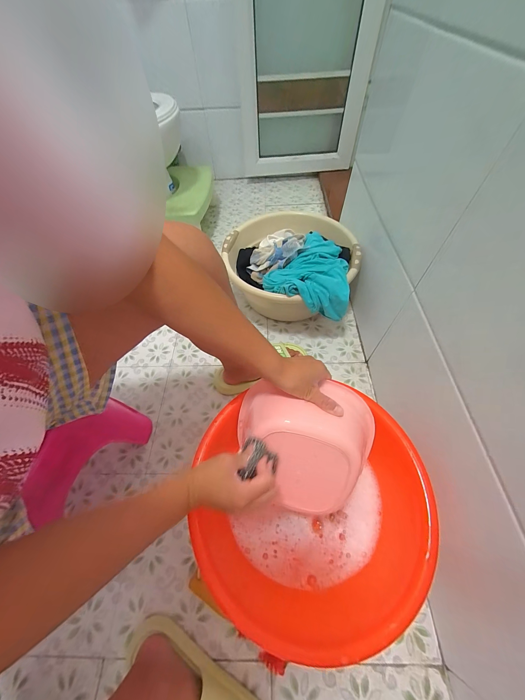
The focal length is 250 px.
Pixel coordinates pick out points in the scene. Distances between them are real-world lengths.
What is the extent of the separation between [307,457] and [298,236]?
0.72 meters

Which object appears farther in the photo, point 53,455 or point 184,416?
point 184,416

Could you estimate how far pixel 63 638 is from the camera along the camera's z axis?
471 millimetres

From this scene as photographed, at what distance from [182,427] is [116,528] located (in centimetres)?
43.7

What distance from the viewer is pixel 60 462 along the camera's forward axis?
0.44 m

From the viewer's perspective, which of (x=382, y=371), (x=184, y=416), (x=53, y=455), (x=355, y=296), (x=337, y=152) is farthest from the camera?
(x=337, y=152)

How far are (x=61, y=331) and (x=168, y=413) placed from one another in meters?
0.43

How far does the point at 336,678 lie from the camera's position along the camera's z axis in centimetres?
44.2

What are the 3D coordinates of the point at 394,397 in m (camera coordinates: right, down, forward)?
(0.390, 0.141, 0.745)

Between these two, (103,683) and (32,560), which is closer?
(32,560)

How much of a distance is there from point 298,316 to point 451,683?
2.670 feet

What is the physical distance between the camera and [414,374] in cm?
71.9

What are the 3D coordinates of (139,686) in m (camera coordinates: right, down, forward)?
(-0.170, 0.464, 0.349)

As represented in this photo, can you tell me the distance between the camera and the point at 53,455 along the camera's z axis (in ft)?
1.42

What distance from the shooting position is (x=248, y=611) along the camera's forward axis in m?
0.33

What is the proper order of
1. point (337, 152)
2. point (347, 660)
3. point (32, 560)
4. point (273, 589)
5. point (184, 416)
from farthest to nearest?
point (337, 152) > point (184, 416) > point (273, 589) > point (347, 660) > point (32, 560)

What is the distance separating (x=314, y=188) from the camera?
129.0cm

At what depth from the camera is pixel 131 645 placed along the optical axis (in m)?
0.46

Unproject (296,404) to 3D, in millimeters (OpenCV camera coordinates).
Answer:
(52, 81, 380)

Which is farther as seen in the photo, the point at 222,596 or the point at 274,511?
the point at 274,511

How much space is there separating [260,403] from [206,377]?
383 millimetres

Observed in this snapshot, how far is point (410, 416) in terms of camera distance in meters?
0.71

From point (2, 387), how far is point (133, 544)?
7.64 inches
